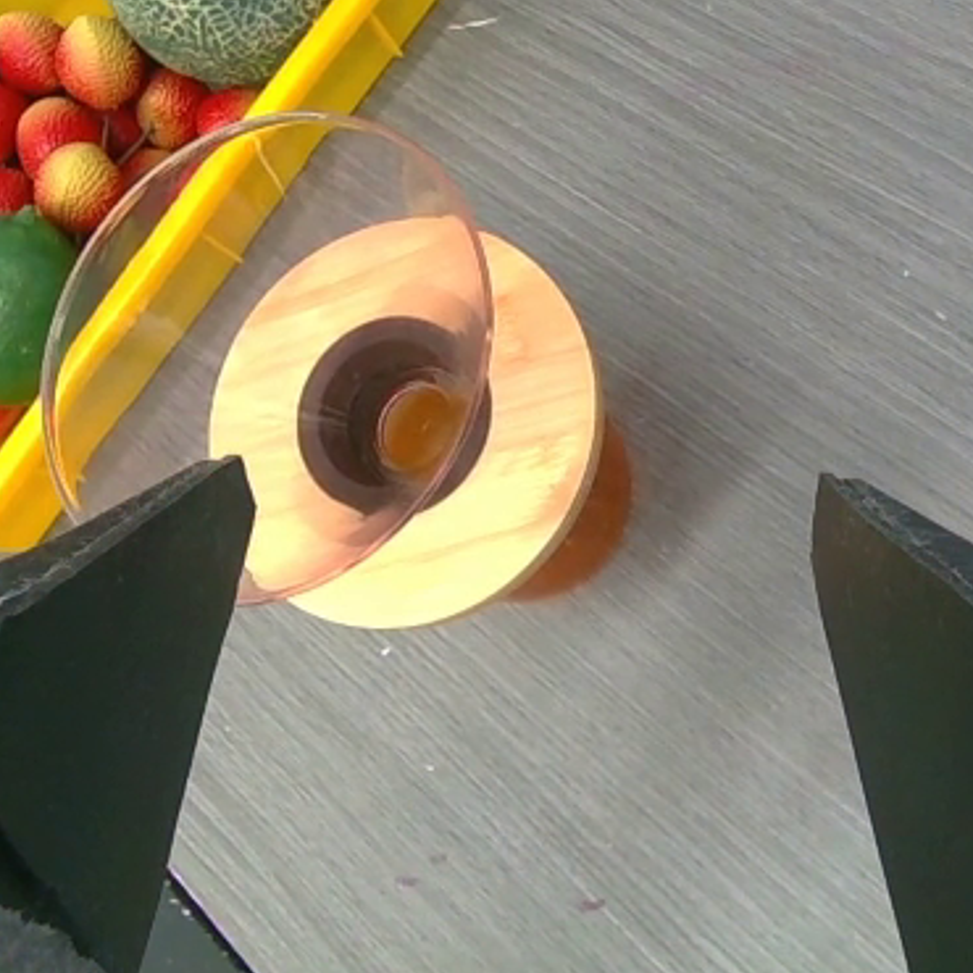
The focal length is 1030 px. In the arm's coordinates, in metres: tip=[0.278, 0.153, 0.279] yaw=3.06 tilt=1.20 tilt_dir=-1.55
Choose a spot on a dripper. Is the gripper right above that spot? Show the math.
Dripper: at (387, 414)
Spot straight below the gripper: (717, 629)
Offset right in the image ≈ -0.080 m
Offset up in the image ≈ 0.053 m
Image right, in the arm's axes = (cos(yaw), sin(yaw)) = (cos(3.06), sin(3.06)) = (-0.997, 0.082)
Image up, in the arm's axes = (-sin(yaw), cos(yaw)) = (-0.082, -0.997)
Move = offset right · image right + offset up · image up = -0.080 · (-0.997, 0.082) + 0.053 · (-0.082, -0.997) = (0.075, -0.059) m
New position = tip + move = (0.278, 0.153) + (0.075, -0.059) = (0.353, 0.094) m
Distance to move = √(0.075² + (-0.059)²) = 0.095 m
Lined up (within 0.02 m)? 0.095 ≥ 0.02, so no
